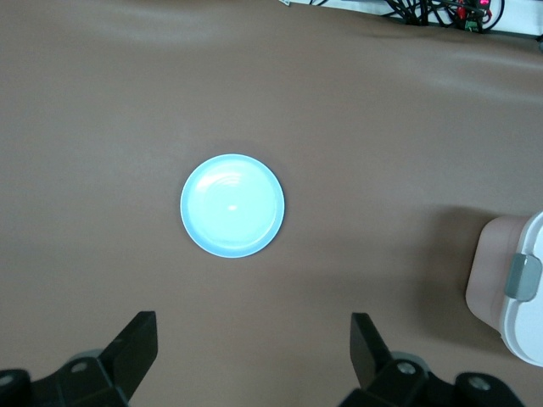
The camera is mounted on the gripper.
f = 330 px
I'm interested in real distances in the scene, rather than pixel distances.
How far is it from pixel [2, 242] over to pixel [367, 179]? Roughly 681 millimeters.
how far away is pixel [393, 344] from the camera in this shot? Roughly 614 millimeters.
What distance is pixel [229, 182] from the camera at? Roughly 599 millimeters.
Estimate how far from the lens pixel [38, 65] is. Roughly 593 millimeters.
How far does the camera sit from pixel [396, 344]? Roughly 614 millimeters.
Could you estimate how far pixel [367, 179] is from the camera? Roughly 609 millimeters.
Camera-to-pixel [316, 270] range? Roughly 609 millimeters.
